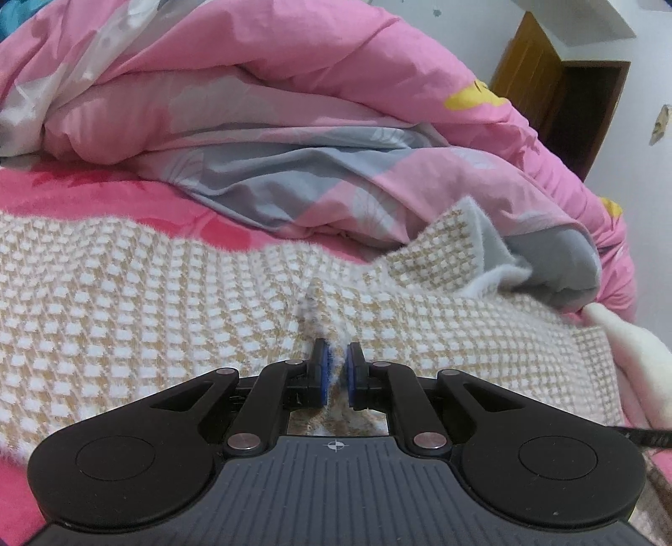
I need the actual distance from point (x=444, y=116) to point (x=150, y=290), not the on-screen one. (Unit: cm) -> I'd say 32.9 cm.
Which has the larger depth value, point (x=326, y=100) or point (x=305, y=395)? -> Point (x=326, y=100) is the farther one.
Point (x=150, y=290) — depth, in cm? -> The camera is 15.5 cm from point (x=150, y=290).
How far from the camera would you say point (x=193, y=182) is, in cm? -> It's roughly 26.5 cm from the lens.
